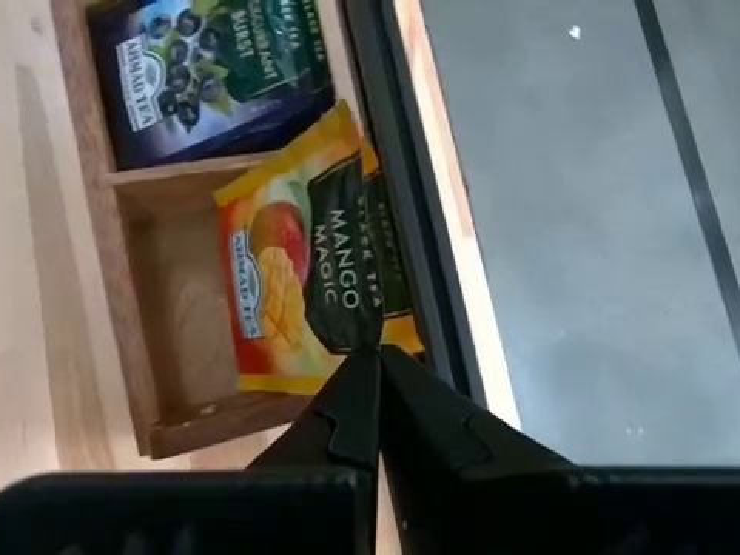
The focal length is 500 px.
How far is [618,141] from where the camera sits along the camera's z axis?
138.9cm

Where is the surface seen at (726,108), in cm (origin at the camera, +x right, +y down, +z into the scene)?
(105.7, -50.1, 154.6)

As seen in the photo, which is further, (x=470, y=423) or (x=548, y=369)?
(x=548, y=369)

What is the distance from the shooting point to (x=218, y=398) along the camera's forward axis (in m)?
0.18

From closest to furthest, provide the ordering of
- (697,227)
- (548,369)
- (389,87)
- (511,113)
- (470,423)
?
1. (470,423)
2. (389,87)
3. (548,369)
4. (511,113)
5. (697,227)

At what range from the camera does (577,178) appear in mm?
1320

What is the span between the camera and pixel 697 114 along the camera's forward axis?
4.927 ft

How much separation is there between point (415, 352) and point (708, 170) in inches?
65.44

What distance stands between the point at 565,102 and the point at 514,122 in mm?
180

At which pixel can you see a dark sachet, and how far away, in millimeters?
(208, 76), 157 millimeters

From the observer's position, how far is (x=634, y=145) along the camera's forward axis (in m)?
1.40

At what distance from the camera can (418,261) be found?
0.21 meters

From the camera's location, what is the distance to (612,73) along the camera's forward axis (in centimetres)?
143.1

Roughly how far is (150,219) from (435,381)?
0.13 meters

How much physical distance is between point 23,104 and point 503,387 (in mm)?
226

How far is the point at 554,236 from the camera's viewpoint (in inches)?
49.56

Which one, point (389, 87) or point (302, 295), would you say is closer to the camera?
point (302, 295)

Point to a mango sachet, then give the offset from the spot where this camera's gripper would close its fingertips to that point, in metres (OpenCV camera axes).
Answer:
[302, 253], offset (-0.023, -0.026, 0.036)

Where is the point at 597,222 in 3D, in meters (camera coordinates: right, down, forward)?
(0.578, -0.139, 1.310)
